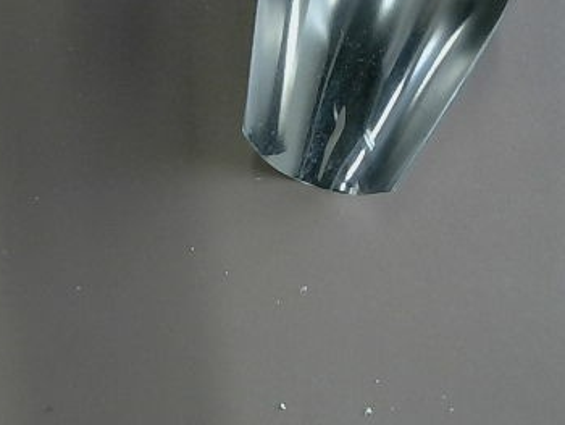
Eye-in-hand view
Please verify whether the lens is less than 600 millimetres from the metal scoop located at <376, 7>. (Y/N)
Y

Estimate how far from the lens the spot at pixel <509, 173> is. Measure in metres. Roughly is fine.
0.33 metres

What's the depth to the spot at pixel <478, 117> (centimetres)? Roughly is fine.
32 centimetres

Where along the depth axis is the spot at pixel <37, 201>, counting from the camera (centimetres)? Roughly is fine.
34 centimetres

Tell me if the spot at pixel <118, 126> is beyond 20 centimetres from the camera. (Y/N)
Y

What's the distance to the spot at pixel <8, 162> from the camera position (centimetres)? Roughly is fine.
34 centimetres

